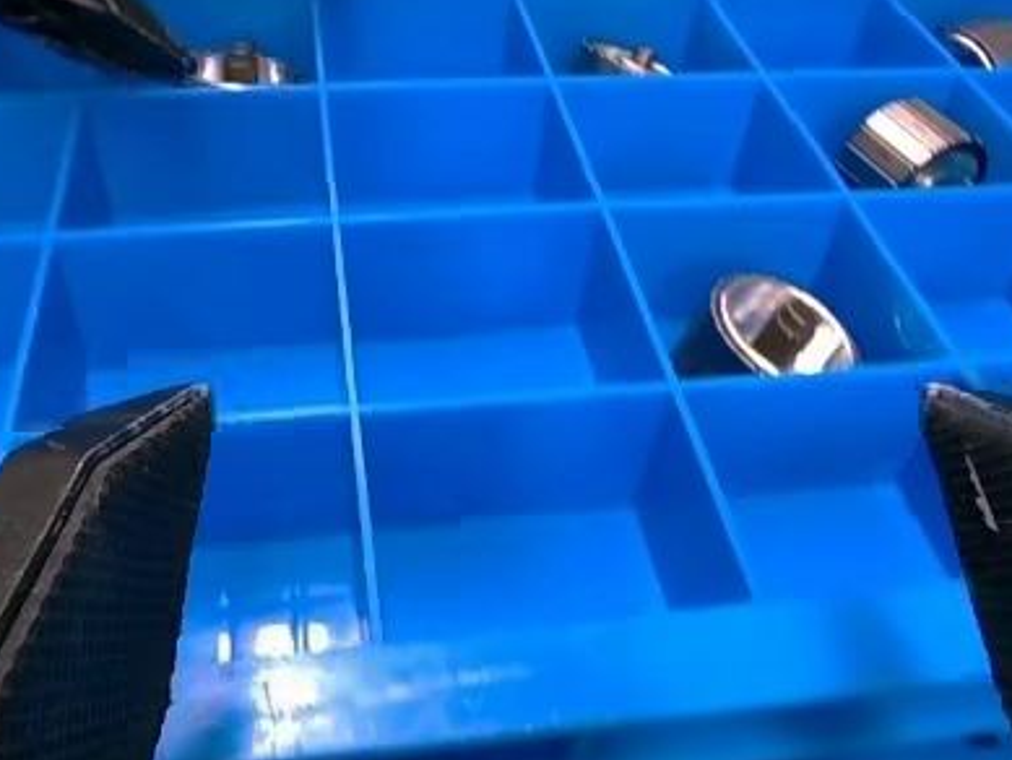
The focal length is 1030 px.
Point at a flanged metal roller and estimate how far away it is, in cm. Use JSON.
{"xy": [763, 326], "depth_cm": 20.3}
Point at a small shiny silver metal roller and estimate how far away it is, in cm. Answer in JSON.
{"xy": [904, 144], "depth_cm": 24.2}
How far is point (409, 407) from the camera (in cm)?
16.8
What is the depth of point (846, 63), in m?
0.303
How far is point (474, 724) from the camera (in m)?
0.114
